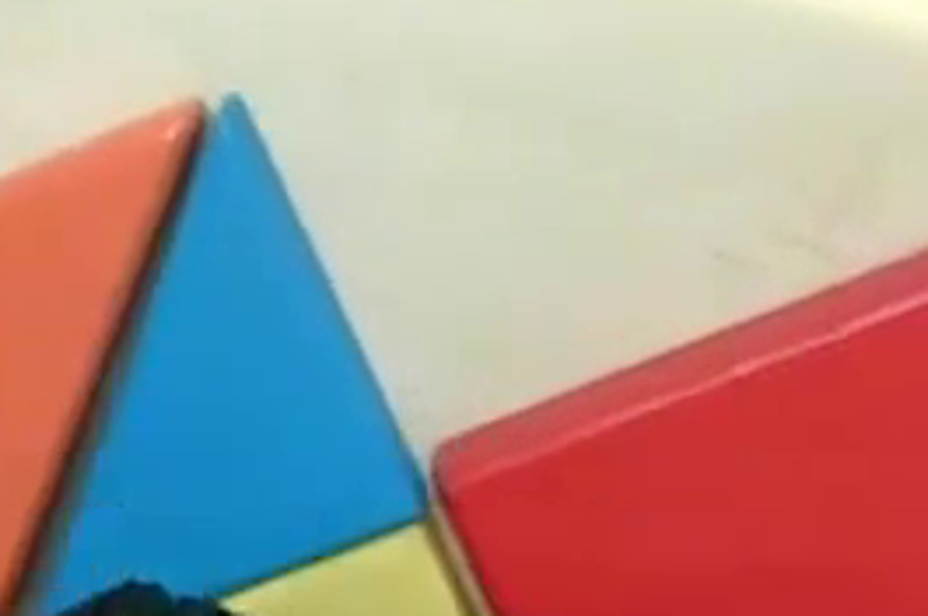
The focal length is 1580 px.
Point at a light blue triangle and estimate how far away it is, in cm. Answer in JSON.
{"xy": [250, 453], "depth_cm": 11.8}
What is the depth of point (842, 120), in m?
0.114
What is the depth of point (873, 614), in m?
0.116
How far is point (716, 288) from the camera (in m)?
0.119
